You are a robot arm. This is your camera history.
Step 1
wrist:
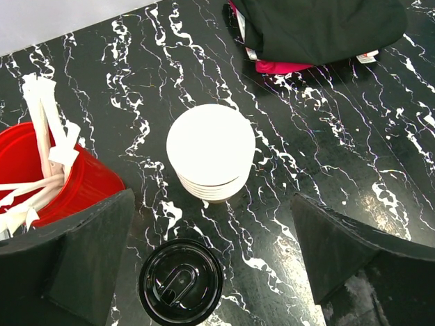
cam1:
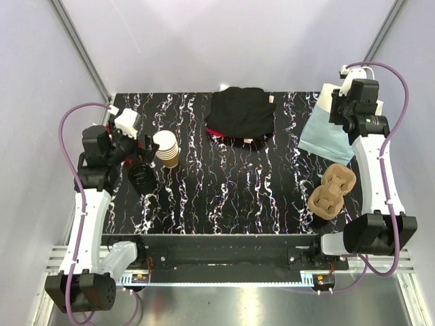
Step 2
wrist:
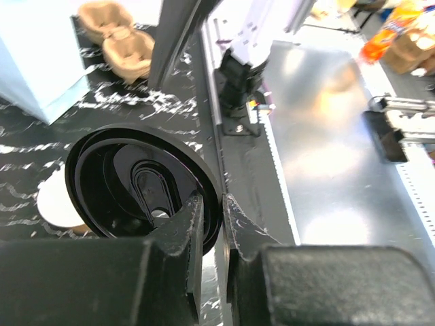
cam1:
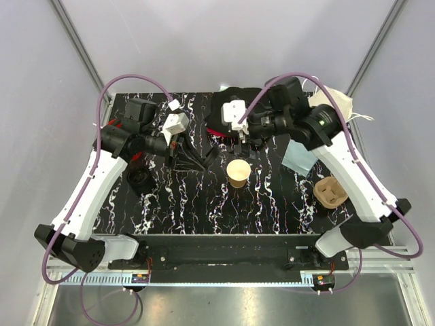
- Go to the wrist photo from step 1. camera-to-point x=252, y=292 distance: 0.364 meters
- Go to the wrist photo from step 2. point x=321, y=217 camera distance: 0.553 meters
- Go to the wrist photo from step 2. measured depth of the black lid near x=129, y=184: 0.153 meters
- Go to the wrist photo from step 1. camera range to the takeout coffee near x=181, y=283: 0.299 meters
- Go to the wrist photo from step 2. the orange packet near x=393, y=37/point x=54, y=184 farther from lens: the orange packet near x=393, y=37
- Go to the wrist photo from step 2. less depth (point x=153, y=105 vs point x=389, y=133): point x=153, y=105
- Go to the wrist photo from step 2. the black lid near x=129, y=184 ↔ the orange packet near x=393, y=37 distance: 0.972 meters
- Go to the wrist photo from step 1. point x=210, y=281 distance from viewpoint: 0.306 meters
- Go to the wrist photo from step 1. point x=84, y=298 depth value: 0.094 meters
